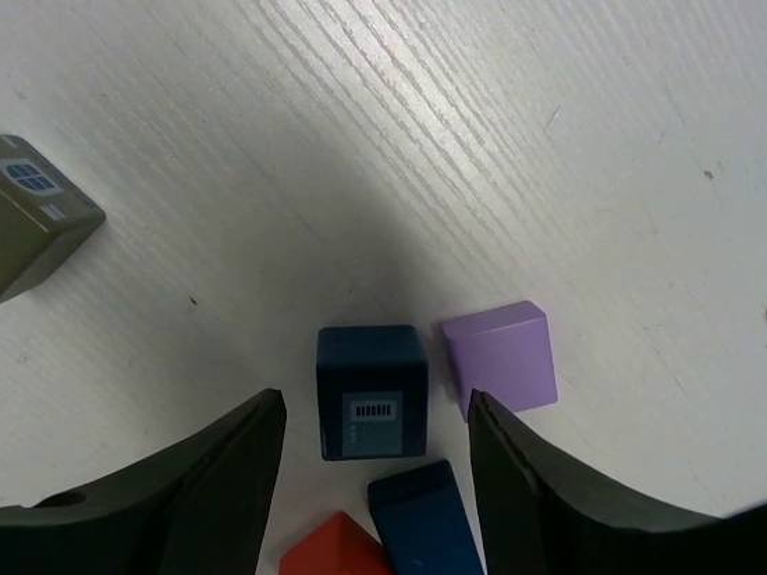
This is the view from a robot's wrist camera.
the location of the dark grey block at column 16, row 216 relative to the purple block at column 500, row 358, in camera left/right, up/down, forward/back: 4.5 inches to the left, 1.3 inches up and 1.6 inches back
The gripper backs away from the blue oblong block at column 430, row 546 by moving to the left.
The purple block at column 500, row 358 lies, in relation to the dark blue cube at column 372, row 391, on the right side of it in the image.
Vertical direction of the dark grey block at column 16, row 216 from the dark blue cube at column 372, row 391 in the frame: up
The vertical direction in the picture that takes the blue oblong block at column 430, row 546 to the dark blue cube at column 372, row 391 is up.
The depth of the dark grey block at column 16, row 216 relative to the blue oblong block at column 430, row 546, from the camera's perspective: closer.
